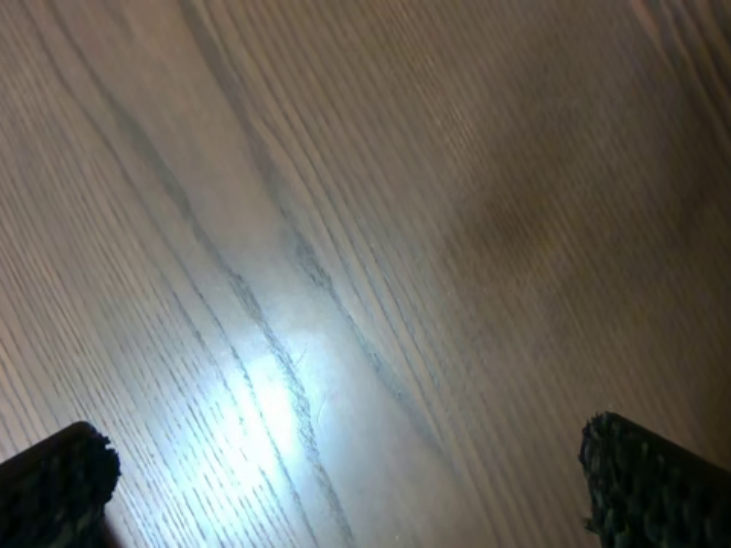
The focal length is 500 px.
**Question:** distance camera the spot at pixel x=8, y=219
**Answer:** 28.7 centimetres.

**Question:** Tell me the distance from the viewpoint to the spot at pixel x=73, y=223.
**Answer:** 28.1 centimetres.

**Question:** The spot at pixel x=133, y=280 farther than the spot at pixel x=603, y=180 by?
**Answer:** 3.8 centimetres.

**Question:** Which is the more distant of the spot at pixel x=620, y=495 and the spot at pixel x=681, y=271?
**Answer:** The spot at pixel x=681, y=271.

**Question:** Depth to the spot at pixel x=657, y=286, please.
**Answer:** 23.8 centimetres.

